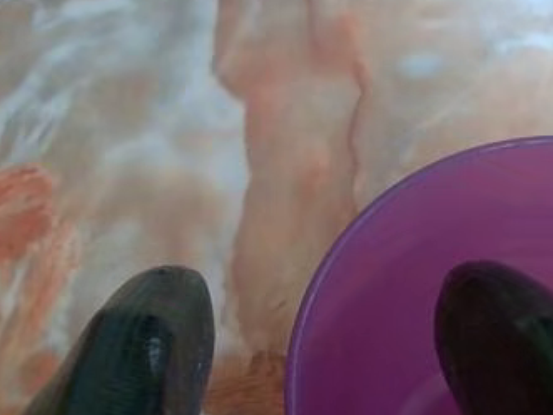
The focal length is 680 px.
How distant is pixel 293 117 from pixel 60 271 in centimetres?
8.6

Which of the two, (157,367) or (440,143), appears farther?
(440,143)

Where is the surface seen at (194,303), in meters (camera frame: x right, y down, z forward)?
(-0.011, 0.013, 0.091)

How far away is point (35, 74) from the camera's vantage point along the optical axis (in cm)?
25.3

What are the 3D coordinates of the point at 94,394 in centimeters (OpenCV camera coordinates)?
(-1.7, 1.8, 6.4)

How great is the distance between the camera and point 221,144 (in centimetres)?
21.7

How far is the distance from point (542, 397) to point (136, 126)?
0.184 m

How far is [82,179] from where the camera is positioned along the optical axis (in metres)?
0.222

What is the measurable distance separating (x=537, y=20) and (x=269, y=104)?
0.292 ft

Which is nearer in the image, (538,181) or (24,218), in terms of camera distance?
(538,181)

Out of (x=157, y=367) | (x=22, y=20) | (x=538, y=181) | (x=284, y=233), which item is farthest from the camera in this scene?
(x=22, y=20)

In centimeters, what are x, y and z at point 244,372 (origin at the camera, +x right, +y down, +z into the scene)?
(-0.9, 4.3, 17.6)

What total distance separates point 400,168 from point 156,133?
8.1cm

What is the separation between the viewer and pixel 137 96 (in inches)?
9.30

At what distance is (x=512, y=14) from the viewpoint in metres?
0.222

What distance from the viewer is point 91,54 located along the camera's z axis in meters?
0.253

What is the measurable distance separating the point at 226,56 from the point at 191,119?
1.12 inches

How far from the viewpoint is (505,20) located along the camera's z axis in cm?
22.1

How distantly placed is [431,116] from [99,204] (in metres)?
0.107

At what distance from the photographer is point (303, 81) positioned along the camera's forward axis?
0.736 feet

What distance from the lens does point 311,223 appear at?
195mm

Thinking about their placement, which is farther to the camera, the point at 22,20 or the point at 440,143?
the point at 22,20

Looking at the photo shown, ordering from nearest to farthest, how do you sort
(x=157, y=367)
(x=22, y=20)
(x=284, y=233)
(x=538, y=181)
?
1. (x=157, y=367)
2. (x=538, y=181)
3. (x=284, y=233)
4. (x=22, y=20)
